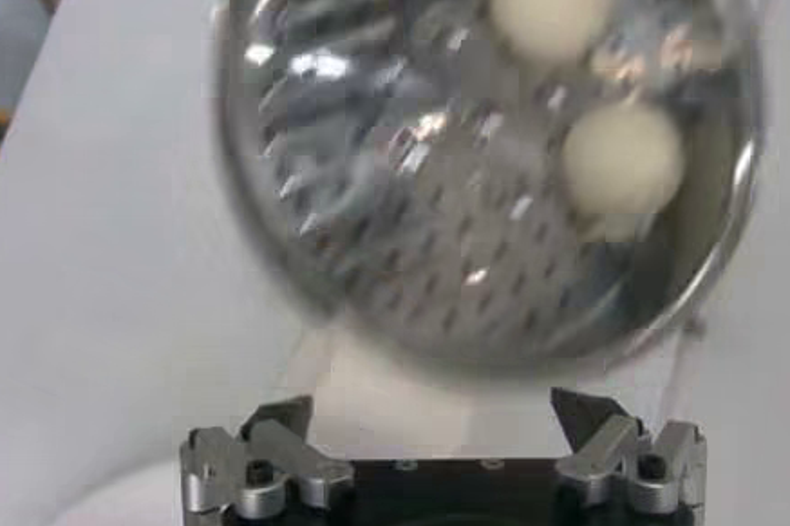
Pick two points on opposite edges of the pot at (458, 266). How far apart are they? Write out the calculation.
Physical size ≈ 28.8 cm
Opposite edges: (223, 147), (760, 147)
Size in the image = 760 − 223 = 537 px
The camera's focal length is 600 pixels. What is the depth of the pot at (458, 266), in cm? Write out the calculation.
Distance = focal length × physical size / size in the image = 600 × 28.8 / 537 = 32.2 cm
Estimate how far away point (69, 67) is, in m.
0.431
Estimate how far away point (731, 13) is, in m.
0.333
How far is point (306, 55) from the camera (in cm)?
32.8
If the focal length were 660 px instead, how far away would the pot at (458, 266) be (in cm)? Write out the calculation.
Distance = focal length × physical size / size in the image = 660 × 28.8 / 537 = 35.4 cm
